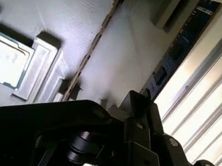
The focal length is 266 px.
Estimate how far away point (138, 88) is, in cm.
22.1
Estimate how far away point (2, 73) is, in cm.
19.6
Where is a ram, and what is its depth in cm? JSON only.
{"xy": [182, 40], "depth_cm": 13.4}
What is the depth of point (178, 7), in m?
0.191
